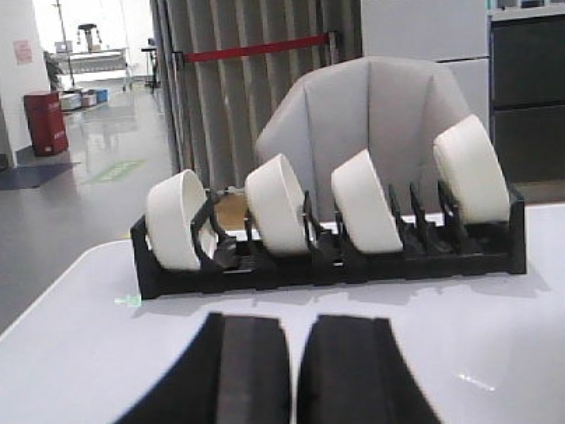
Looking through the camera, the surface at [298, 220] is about 725 mm away.
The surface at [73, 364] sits 604 mm from the camera.
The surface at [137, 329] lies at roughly 662 mm from the camera.
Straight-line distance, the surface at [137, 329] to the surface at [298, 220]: 197 mm.
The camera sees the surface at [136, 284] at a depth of 777 mm.
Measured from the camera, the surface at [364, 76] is 1552 mm away.
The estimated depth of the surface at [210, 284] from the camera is 725 mm.
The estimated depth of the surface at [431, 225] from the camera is 791 mm.
